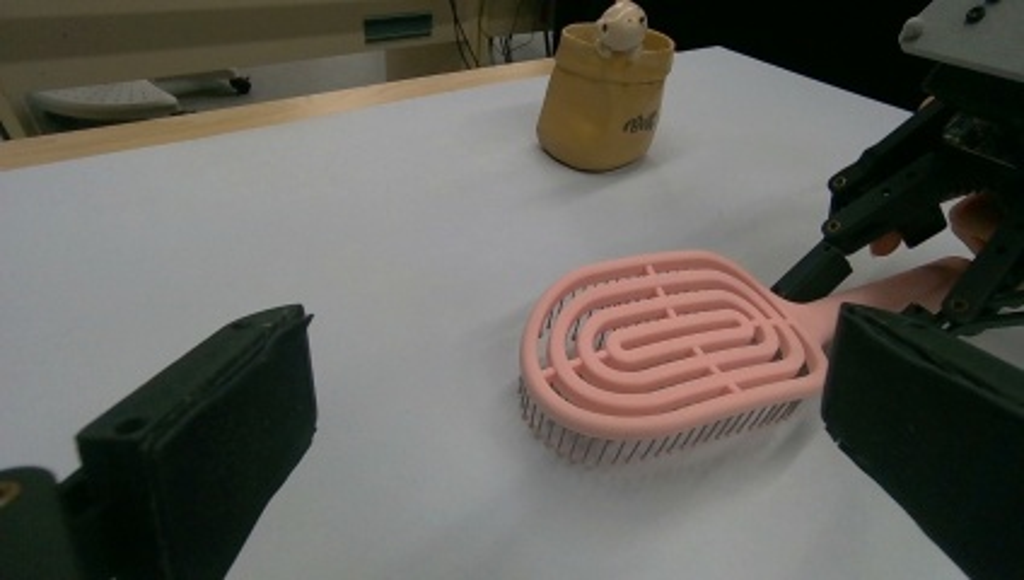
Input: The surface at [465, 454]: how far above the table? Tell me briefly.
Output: Its height is 0.000 m.
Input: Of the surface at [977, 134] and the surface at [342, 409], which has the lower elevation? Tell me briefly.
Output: It's the surface at [342, 409].
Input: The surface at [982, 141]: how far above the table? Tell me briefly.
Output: Its height is 0.092 m.
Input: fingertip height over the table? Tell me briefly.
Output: The drop is 0.082 m.
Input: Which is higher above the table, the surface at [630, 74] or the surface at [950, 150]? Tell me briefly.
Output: It's the surface at [950, 150].
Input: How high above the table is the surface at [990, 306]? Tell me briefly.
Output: Its height is 0.053 m.
